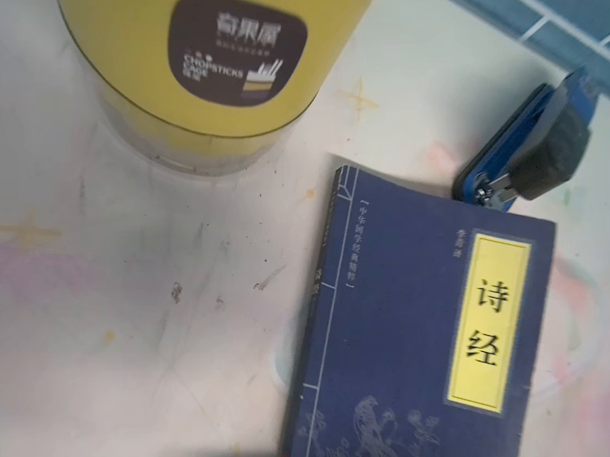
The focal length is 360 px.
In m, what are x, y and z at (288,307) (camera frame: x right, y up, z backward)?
(-0.009, -0.040, -0.189)

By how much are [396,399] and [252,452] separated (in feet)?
0.256

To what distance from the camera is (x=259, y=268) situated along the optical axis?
0.189 m

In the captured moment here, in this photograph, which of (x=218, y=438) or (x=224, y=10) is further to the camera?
(x=218, y=438)

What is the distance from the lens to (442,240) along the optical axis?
0.212m

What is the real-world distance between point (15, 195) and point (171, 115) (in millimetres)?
82

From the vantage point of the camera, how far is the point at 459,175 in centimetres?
25.8

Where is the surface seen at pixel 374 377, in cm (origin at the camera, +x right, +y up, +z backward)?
(3.6, -7.4, -18.3)

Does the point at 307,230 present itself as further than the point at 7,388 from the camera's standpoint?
Yes

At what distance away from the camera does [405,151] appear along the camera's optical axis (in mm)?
249

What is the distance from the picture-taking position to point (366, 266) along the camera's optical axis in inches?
7.85

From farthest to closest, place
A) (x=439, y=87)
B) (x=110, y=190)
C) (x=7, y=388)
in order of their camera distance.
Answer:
1. (x=439, y=87)
2. (x=110, y=190)
3. (x=7, y=388)

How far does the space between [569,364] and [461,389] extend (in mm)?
119

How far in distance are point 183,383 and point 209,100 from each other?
0.113m

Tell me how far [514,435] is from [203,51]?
0.728 ft

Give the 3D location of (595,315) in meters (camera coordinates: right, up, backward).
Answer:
(0.224, -0.063, -0.275)

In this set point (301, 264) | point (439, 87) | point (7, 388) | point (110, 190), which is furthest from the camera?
point (439, 87)

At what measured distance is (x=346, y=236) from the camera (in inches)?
7.94

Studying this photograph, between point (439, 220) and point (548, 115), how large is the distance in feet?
0.341

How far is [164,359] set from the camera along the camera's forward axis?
0.525 ft

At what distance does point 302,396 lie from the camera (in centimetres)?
16.7

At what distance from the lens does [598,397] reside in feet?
0.832

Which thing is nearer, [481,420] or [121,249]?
[121,249]
